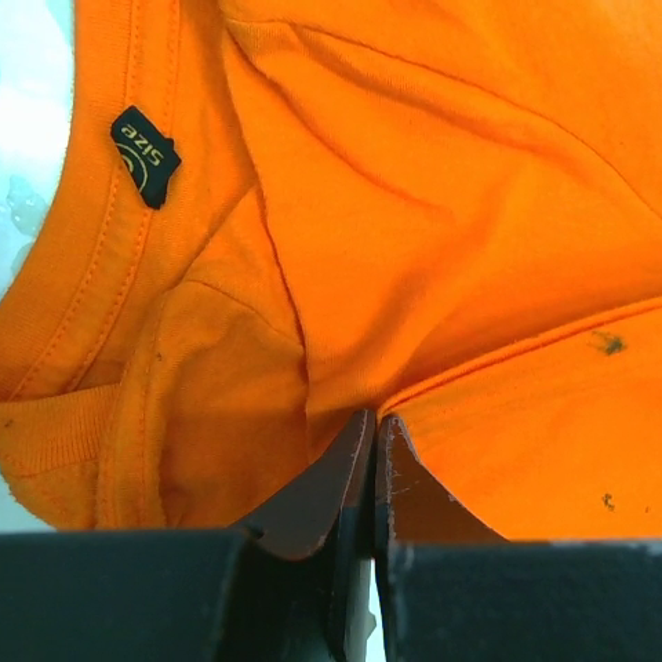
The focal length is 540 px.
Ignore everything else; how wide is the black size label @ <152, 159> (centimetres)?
1.2 centimetres
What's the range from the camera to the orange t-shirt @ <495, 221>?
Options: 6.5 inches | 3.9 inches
6.5 inches
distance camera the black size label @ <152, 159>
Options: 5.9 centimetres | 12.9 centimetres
12.9 centimetres
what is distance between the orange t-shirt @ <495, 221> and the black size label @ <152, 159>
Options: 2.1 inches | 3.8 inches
3.8 inches
